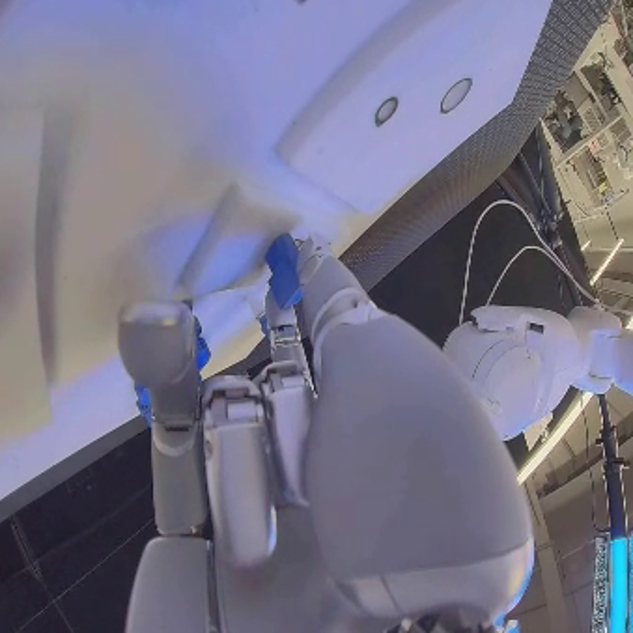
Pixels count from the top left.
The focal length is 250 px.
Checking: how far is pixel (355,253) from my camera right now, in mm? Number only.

297

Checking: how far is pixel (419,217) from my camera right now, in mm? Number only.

350

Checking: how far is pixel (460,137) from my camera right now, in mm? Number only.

162

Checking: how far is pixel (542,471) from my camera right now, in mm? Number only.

2154

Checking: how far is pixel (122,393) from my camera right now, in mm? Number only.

151

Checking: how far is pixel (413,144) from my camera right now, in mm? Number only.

132

